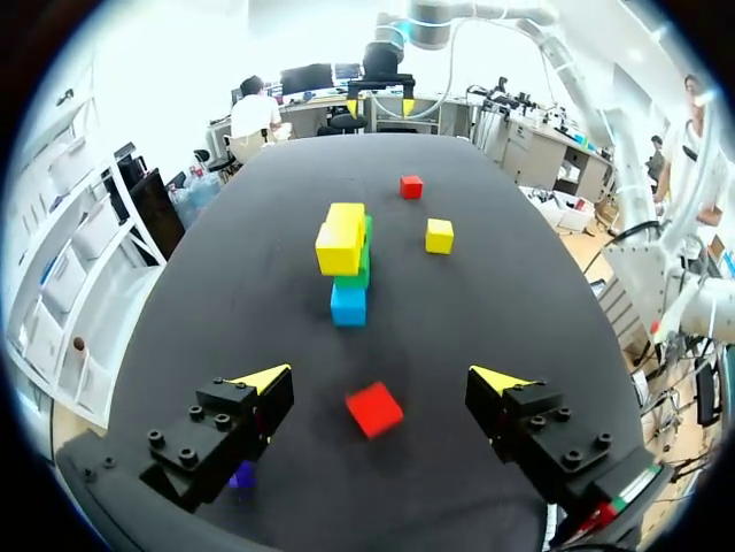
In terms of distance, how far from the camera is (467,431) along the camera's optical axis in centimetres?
16.2

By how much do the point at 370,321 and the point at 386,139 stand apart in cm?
60.0

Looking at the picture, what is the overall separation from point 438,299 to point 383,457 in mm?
166

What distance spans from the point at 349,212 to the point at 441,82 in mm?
2832

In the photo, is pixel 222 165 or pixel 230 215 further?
pixel 222 165

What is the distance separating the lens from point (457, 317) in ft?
0.778

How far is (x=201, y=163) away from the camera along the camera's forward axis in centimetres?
156.9

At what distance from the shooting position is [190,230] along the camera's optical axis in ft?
1.154

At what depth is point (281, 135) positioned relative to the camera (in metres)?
1.720

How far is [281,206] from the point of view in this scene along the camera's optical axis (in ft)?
1.252

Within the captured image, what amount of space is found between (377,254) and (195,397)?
26.6cm

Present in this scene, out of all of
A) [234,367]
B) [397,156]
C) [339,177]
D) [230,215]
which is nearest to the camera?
[234,367]

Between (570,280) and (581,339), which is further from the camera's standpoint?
(570,280)

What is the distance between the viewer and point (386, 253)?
301 millimetres

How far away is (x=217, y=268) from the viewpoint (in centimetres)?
28.3

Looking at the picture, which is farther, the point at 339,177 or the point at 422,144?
the point at 422,144

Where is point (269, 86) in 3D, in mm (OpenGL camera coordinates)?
(-1190, 2117, -1792)

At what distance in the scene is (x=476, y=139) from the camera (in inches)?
86.27

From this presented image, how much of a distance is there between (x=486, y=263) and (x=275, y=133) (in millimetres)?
2127

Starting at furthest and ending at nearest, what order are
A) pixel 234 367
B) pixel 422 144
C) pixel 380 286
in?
pixel 422 144 > pixel 380 286 > pixel 234 367

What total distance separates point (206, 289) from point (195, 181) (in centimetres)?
192.0

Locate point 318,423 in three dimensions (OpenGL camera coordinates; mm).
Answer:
(-49, -116, -168)

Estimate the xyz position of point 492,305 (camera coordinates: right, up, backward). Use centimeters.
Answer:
(12.6, -2.6, -24.7)
